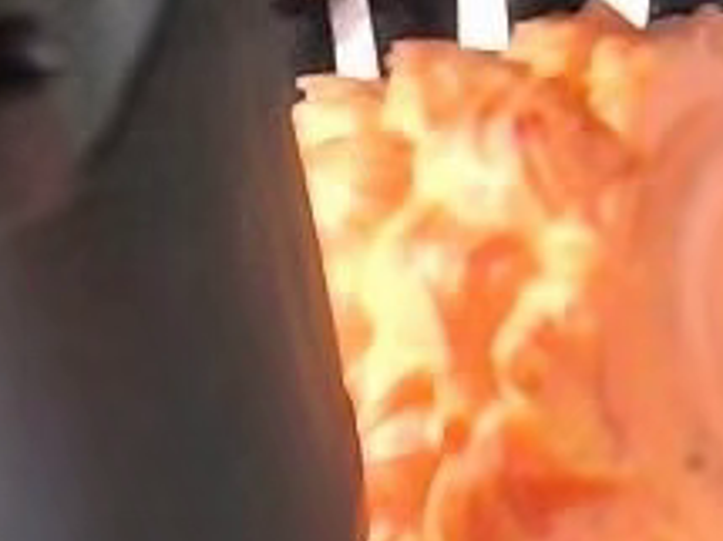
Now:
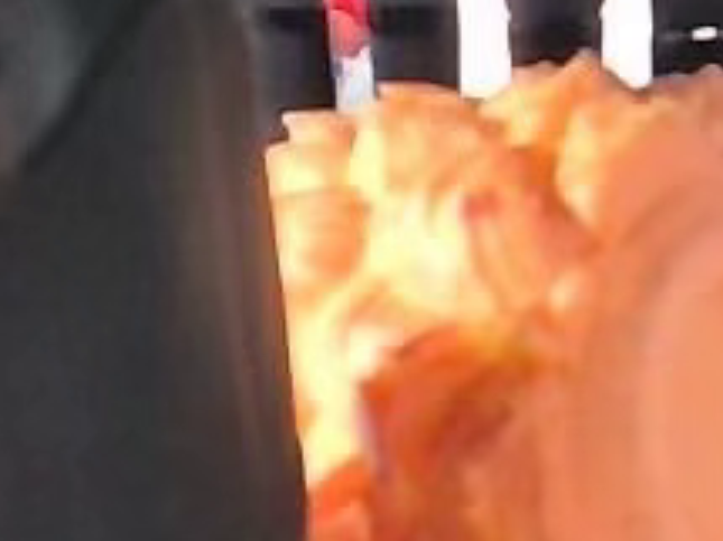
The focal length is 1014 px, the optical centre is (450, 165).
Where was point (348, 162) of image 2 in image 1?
moved
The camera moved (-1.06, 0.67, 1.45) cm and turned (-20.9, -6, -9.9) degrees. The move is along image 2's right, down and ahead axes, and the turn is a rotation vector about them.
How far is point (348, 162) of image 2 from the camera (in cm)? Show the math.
In image 1: it moved, so can't triangulate
Depth: about 10.1 cm
